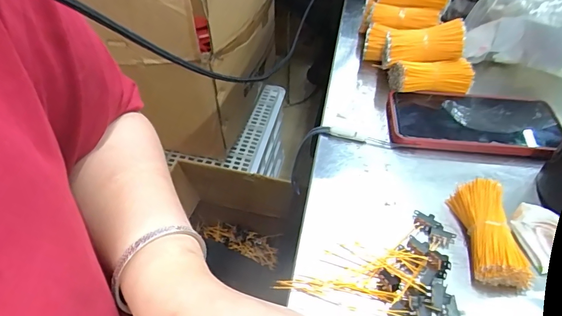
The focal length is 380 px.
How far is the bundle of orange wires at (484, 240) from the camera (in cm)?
29.2
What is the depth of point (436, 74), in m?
0.403
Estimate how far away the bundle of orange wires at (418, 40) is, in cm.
41.8
